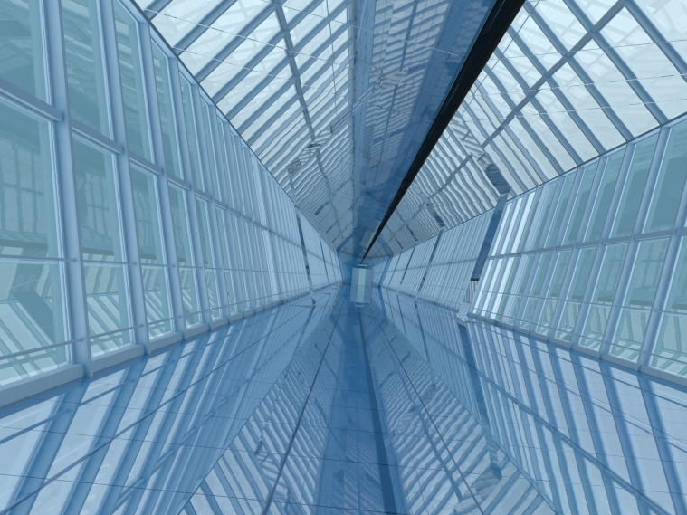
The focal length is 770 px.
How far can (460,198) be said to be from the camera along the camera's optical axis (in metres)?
27.8

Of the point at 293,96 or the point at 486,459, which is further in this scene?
the point at 293,96

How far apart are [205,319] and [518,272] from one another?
14209 mm

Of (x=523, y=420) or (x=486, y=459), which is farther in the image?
(x=523, y=420)

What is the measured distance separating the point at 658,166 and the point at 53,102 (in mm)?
11999

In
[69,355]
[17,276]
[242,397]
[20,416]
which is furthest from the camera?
[69,355]

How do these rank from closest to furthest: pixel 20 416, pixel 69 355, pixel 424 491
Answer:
pixel 424 491 < pixel 20 416 < pixel 69 355

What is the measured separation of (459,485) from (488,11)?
13.9 feet

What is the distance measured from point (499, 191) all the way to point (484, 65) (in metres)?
17.9

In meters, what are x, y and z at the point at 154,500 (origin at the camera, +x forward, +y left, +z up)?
(3.86, 0.83, -1.02)

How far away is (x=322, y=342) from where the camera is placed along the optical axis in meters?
12.9

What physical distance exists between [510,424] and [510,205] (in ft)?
64.3

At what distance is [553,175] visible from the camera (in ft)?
75.1

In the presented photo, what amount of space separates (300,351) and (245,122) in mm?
8913

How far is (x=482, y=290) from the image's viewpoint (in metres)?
25.7

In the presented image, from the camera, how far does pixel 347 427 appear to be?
19.7ft

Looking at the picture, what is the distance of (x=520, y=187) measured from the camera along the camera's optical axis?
25.7 meters

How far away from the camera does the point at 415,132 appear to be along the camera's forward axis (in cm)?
1387

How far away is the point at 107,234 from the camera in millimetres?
24698

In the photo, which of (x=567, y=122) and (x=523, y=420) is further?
(x=567, y=122)

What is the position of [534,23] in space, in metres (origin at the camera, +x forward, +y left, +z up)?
(7.37, -1.92, 2.27)

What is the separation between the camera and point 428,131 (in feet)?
46.4

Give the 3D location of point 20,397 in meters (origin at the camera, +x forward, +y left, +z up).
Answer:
(5.90, 2.25, -0.92)
